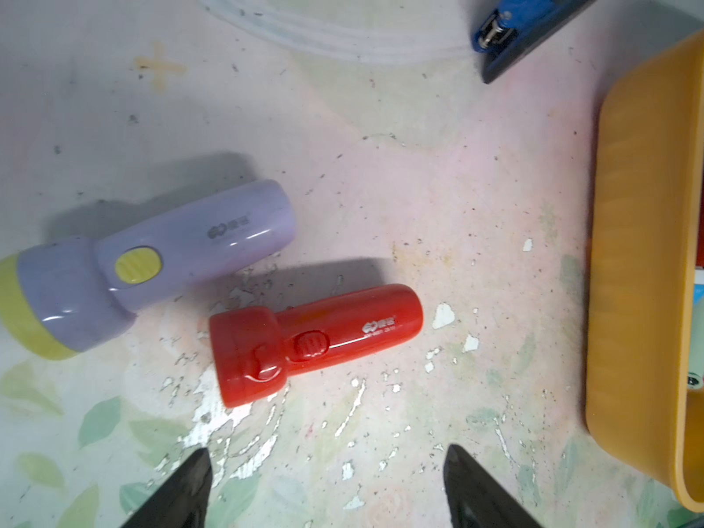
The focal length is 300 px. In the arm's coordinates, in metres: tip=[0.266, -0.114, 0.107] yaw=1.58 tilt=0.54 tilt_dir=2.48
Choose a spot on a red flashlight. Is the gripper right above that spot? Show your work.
Red flashlight: at (315, 340)
Where the gripper would land: (287, 383)
Error right in the picture ≈ 0.015 m
Error up in the picture ≈ 0.019 m
Picture right, in the arm's axes = (cos(yaw), sin(yaw)) = (cos(1.58), sin(1.58)) = (-0.009, 1.000)
Picture up, in the arm's axes = (-sin(yaw), cos(yaw)) = (-1.000, -0.009)
Move = error right × picture right + error up × picture up = 0.015 × (-0.009, 1.000) + 0.019 × (-1.000, -0.009) = (-0.019, 0.015) m
New position = tip + move = (0.266, -0.114) + (-0.019, 0.015) = (0.247, -0.099) m
Distance to move = √((-0.019)² + 0.015²) = 0.024 m
Lined up (within 0.02 m)? 0.024 ≥ 0.02, so no
